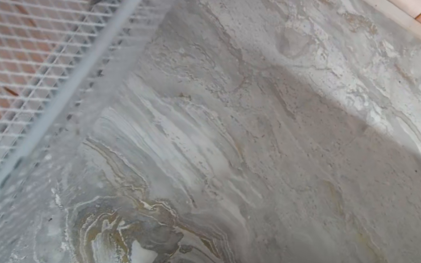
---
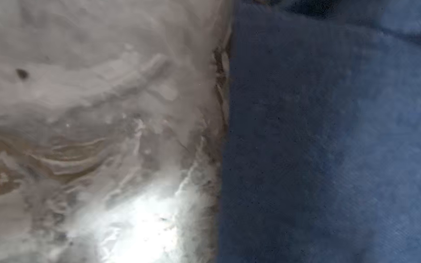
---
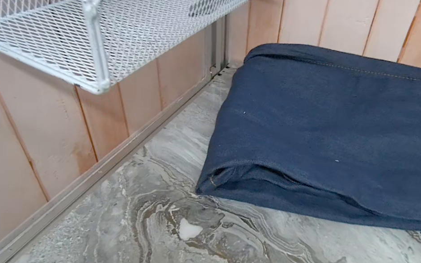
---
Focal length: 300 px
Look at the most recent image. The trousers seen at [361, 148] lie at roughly 29.8 centimetres from the camera.
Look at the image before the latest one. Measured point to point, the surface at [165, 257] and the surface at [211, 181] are 3.3 centimetres apart.
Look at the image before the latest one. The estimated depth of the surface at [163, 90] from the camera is 10.8 centimetres.
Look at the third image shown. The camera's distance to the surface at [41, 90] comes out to 30.6 centimetres.
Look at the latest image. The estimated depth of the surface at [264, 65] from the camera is 37.3 centimetres.
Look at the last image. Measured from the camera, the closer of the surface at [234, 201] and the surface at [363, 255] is the surface at [363, 255].
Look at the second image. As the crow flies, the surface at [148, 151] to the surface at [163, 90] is 2.1 centimetres.
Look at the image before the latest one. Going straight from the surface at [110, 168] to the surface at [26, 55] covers 3.8 centimetres.
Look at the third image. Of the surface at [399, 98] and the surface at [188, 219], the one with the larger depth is the surface at [399, 98].
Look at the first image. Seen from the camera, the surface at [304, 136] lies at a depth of 26.8 centimetres.
